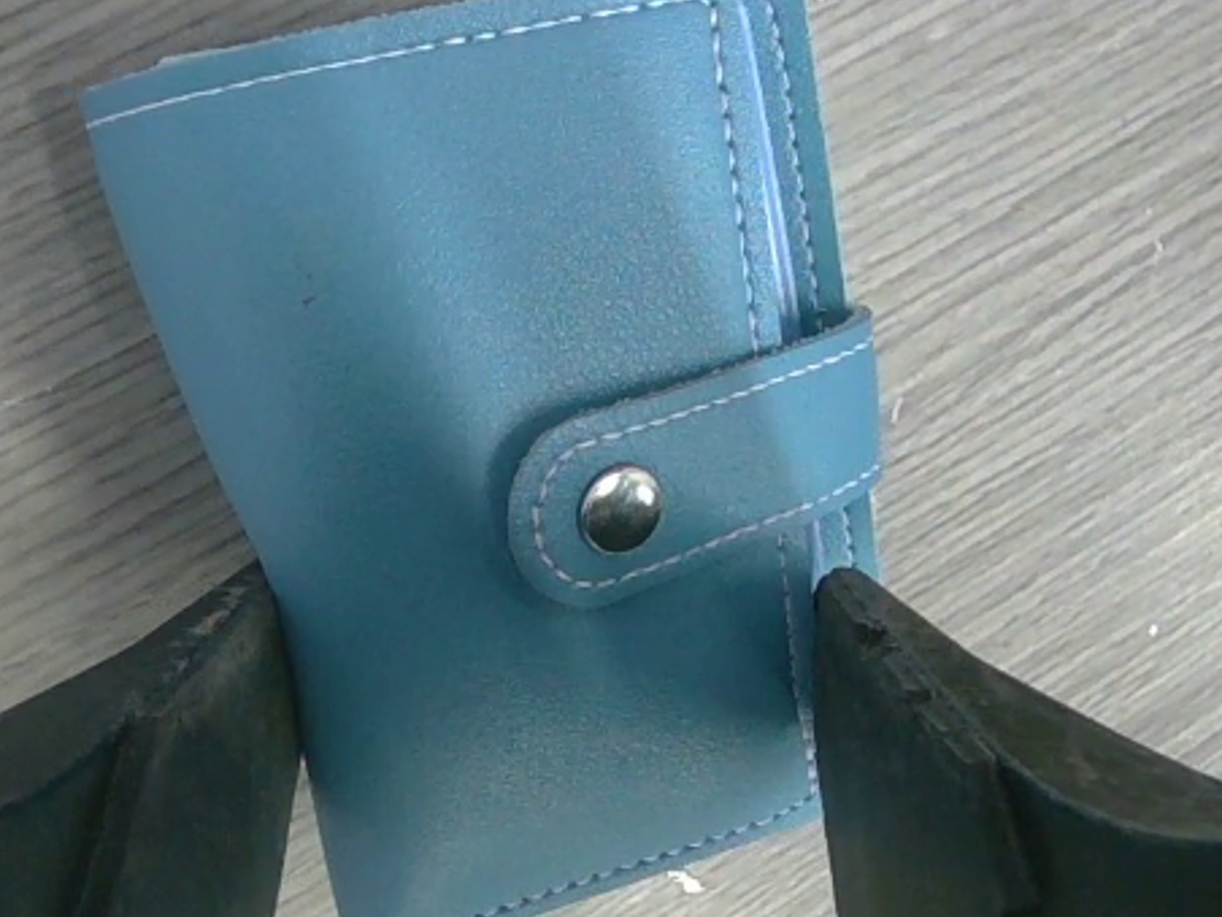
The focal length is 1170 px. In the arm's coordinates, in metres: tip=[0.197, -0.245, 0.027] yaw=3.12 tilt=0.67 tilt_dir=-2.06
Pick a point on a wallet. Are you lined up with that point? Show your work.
Wallet: pixel (506, 469)
Spot straight below the gripper: (550, 588)
Error right in the picture: about -0.010 m
Error up in the picture: about 0.022 m
Picture right, in the arm's axes = (cos(yaw), sin(yaw)) = (cos(3.12), sin(3.12)) = (-1.000, 0.022)
Picture up, in the arm's axes = (-sin(yaw), cos(yaw)) = (-0.022, -1.000)
Move = error right * picture right + error up * picture up = -0.010 * (-1.000, 0.022) + 0.022 * (-0.022, -1.000) = (0.010, -0.022) m
Target = tip + move = (0.197, -0.245) + (0.010, -0.022) = (0.207, -0.267) m
Length of the move = sqrt(0.010^2 + (-0.022)^2) = 0.024 m
Lined up (within 0.02 m)? 0.024 >= 0.02, so no
